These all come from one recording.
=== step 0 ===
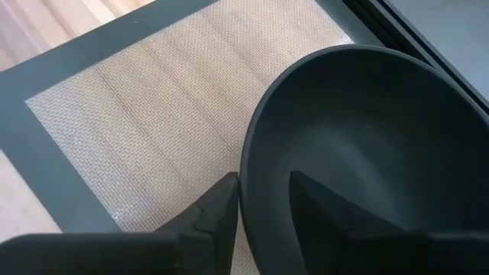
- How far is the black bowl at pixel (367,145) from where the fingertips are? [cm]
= 8.1
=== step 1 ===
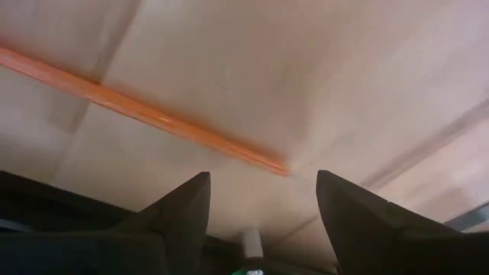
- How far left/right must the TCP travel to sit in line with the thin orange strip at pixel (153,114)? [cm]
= left: 4.5
